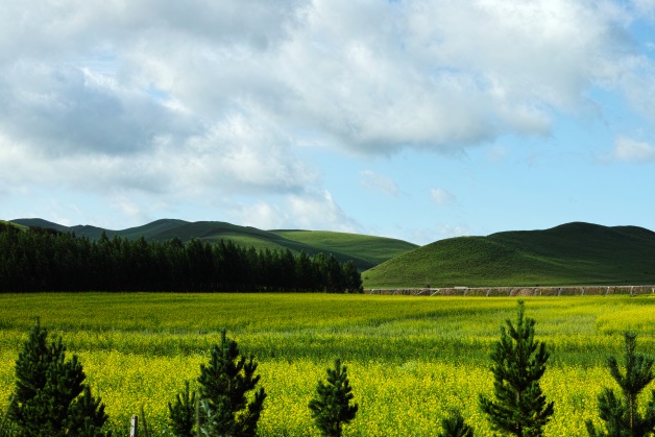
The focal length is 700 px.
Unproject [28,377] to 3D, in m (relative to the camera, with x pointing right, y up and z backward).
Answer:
(-5.02, -2.68, -12.11)

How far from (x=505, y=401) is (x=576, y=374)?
46.2 feet

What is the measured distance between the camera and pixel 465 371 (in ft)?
78.2

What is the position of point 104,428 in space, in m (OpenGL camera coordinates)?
(-4.32, -4.09, -13.86)

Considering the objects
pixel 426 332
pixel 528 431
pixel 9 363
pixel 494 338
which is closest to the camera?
pixel 528 431

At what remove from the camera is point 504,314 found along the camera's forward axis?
190 feet

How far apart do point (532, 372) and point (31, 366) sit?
27.1 ft

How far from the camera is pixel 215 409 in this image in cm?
1092

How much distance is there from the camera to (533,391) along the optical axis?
10.4 metres

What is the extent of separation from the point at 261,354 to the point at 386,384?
12.1 meters

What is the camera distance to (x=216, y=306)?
210ft

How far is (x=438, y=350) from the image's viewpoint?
3196 centimetres

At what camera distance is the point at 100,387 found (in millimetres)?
23300

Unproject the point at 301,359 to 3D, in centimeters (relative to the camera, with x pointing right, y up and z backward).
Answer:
(-108, -603, -3001)

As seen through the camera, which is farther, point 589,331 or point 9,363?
point 589,331

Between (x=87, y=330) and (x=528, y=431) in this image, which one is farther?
(x=87, y=330)

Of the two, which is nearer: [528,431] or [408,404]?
[528,431]

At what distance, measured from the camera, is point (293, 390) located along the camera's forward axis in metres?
20.9

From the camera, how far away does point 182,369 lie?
26.0m

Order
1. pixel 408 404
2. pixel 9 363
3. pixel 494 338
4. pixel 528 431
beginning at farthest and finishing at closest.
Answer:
pixel 494 338 → pixel 9 363 → pixel 408 404 → pixel 528 431

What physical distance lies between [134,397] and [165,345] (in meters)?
16.5

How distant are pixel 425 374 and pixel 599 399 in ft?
52.7

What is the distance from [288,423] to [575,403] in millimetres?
8082
